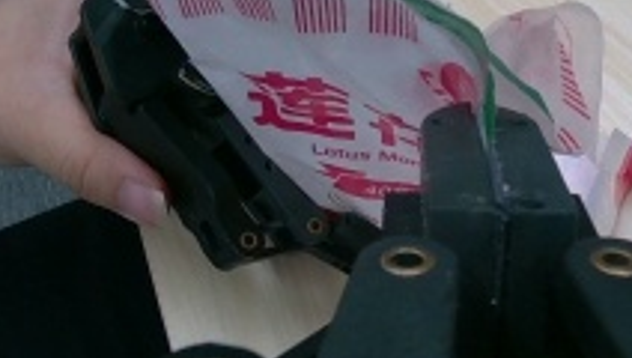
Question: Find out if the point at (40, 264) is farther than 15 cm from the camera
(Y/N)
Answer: Y

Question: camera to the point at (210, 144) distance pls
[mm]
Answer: 201 mm

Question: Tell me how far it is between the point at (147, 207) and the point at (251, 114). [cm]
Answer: 8 cm

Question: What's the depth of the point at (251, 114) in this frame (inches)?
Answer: 6 in

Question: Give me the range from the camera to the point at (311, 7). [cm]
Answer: 10 cm

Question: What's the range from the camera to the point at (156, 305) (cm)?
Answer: 35 cm

